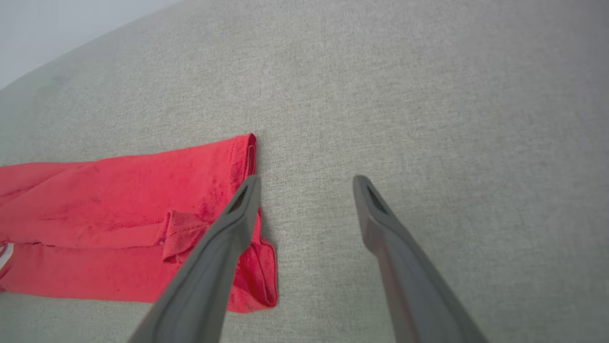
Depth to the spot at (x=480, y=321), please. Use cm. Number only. 13.1
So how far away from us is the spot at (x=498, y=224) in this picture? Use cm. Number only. 14.3
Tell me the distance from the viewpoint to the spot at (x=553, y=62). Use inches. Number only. 6.5
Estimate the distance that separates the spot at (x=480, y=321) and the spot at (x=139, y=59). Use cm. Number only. 43.4
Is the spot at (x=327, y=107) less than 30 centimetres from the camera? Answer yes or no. Yes
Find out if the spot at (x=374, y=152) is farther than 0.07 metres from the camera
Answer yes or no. Yes
